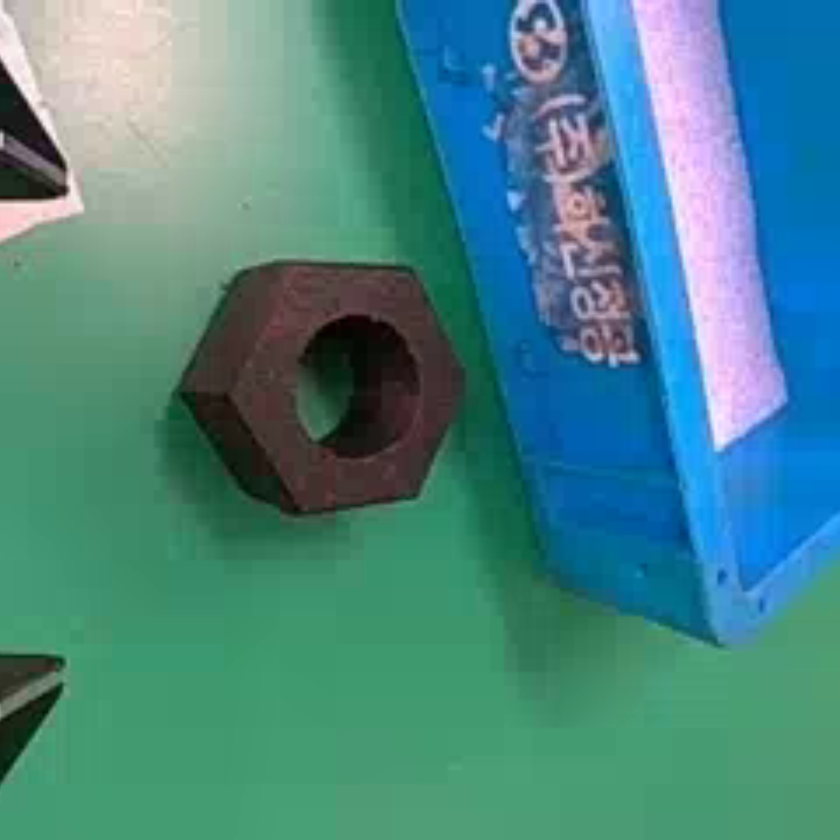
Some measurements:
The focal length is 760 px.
teleop here, will the nut at [295, 306] fit between the pads at 20 centimeters open?
A: Yes
B: No
Answer: A
Need depth of the nut at [295, 306] from the camera.
A: 36.2 centimeters
B: 52.5 centimeters
C: 25.0 centimeters
D: 17.2 centimeters
Answer: C
